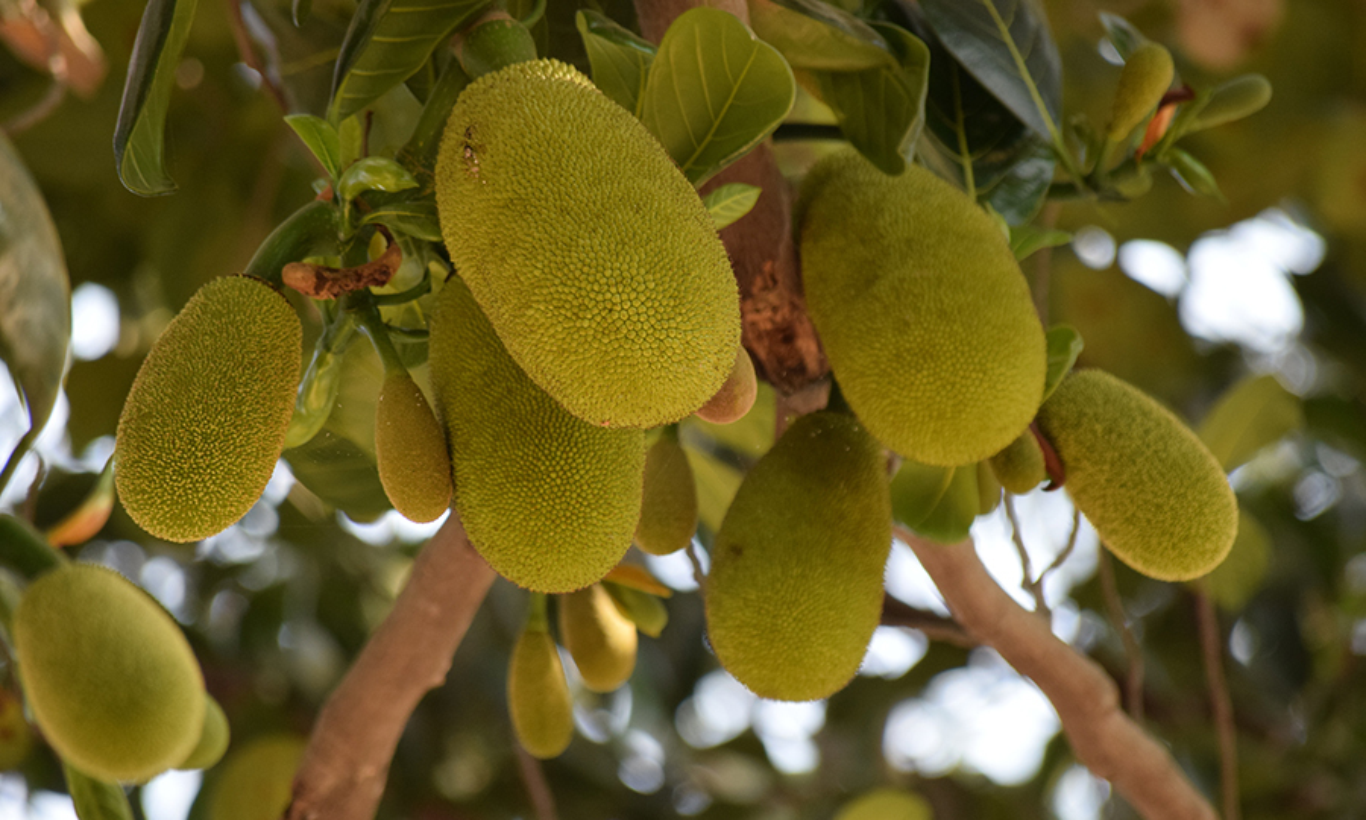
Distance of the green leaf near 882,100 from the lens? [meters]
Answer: About 1.67 m.
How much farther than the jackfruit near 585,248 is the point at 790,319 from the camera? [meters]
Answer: It's 0.47 m deeper.
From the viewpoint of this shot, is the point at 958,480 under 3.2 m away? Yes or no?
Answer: yes
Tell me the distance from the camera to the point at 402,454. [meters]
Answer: 1.38 m from the camera.
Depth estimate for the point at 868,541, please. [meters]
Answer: The point at 868,541 sits about 1.57 m away.
